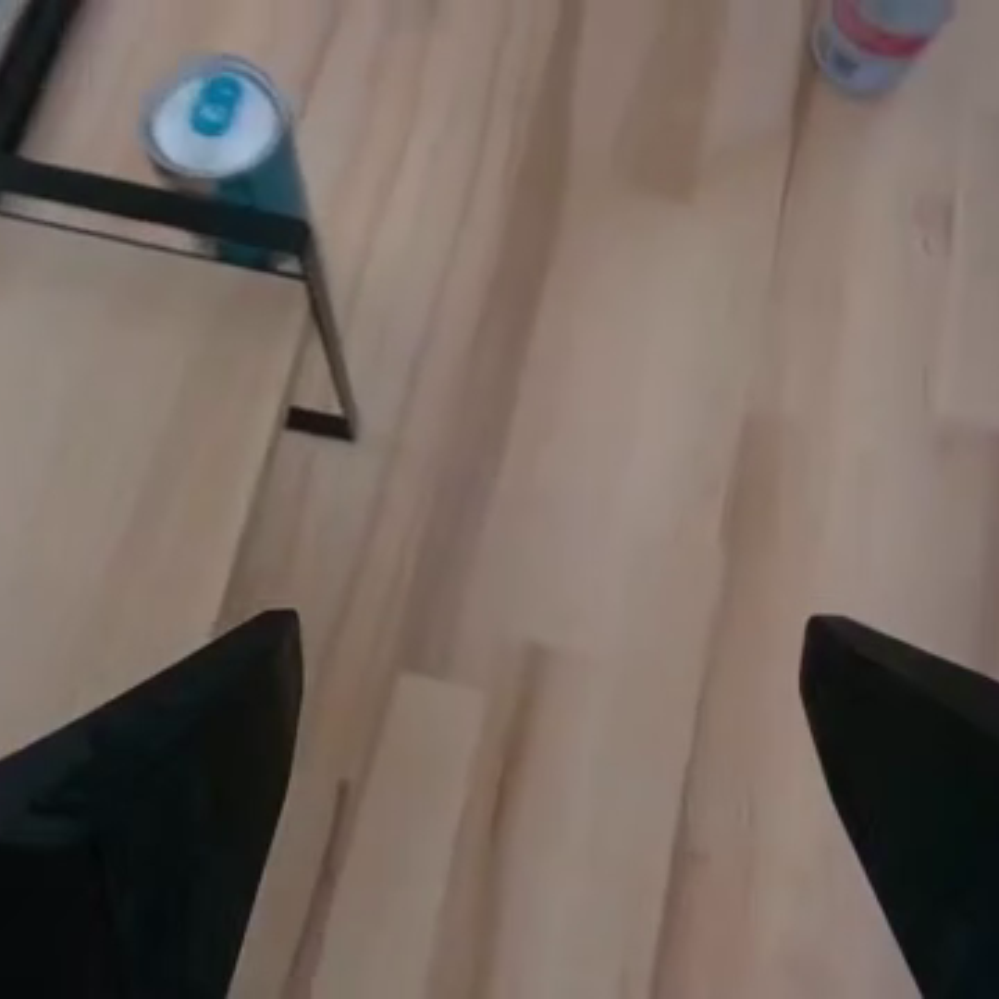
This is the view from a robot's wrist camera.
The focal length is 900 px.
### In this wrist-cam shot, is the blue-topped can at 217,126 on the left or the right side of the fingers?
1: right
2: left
2

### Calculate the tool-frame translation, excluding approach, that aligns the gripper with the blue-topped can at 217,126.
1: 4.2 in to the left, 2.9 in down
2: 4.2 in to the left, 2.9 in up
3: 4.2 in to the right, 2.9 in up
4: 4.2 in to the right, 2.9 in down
2

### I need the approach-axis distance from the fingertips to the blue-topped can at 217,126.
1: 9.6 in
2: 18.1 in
1

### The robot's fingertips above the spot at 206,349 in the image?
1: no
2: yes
1

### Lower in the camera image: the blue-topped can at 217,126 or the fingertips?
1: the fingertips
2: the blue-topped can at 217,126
1

